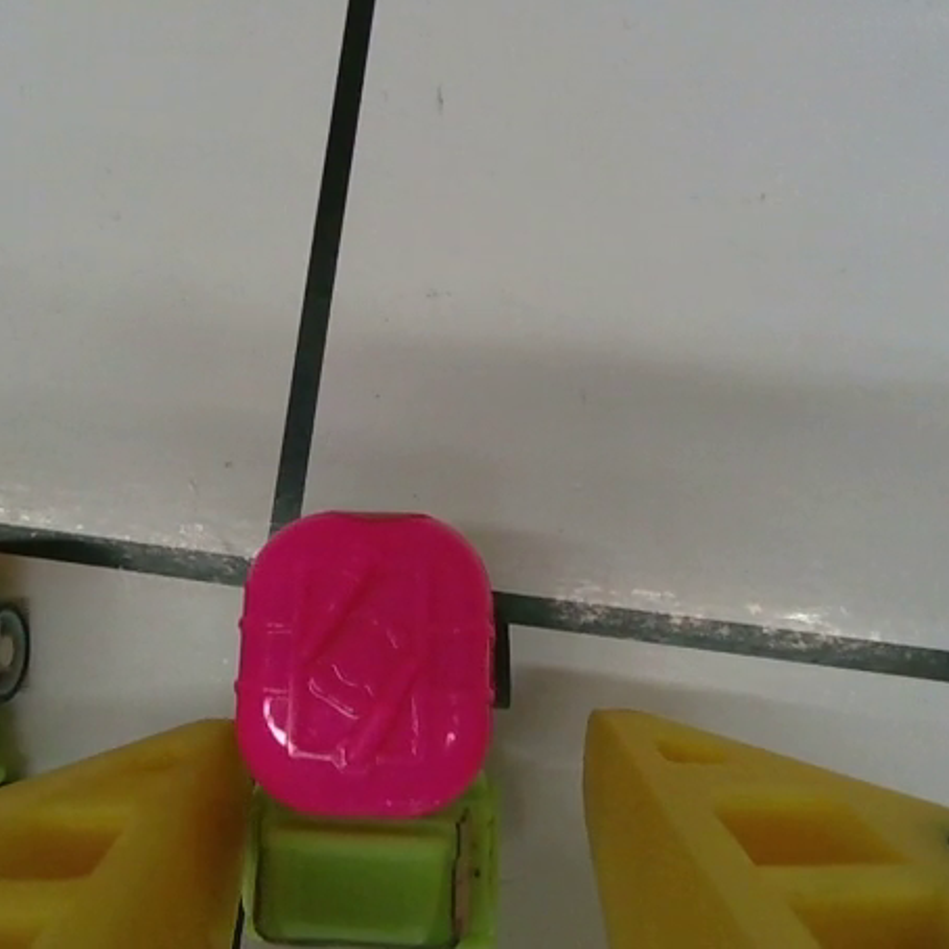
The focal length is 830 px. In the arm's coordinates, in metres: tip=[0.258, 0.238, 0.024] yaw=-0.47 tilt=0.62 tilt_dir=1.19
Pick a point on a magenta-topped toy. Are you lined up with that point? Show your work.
Magenta-topped toy: at (362, 663)
Going straight down, the gripper lands at: (414, 760)
Offset right in the picture ~ -0.004 m
Offset up in the picture ~ 0.012 m
Picture right, in the arm's axes = (cos(yaw), sin(yaw)) = (cos(-0.47), sin(-0.47)) = (0.892, -0.453)
Picture up, in the arm's axes = (-sin(yaw), cos(yaw)) = (0.453, 0.892)
Move = offset right * picture right + offset up * picture up = -0.004 * (0.892, -0.453) + 0.012 * (0.453, 0.892) = (0.002, 0.013) m
Goal = tip + move = (0.258, 0.238) + (0.002, 0.013) = (0.260, 0.251) m
Distance to move = sqrt(0.002**2 + 0.013**2) = 0.013 m
Lined up (within 0.02 m)? 0.013 < 0.02, so yes
